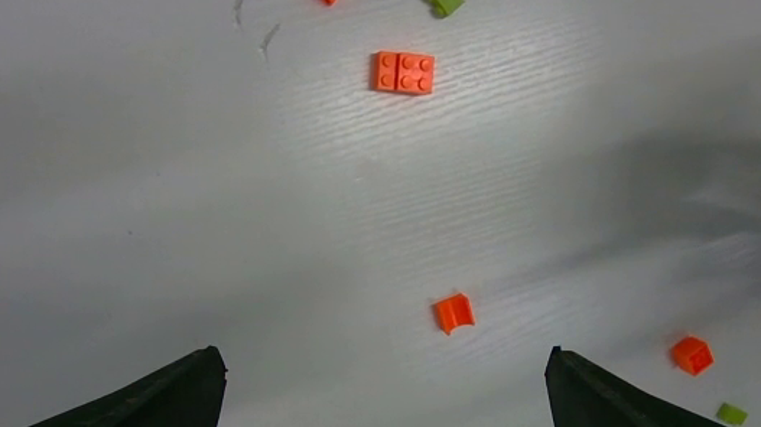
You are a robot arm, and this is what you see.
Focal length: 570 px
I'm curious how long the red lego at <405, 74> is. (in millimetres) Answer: 25
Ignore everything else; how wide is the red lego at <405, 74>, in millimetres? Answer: 17
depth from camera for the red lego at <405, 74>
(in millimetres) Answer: 247
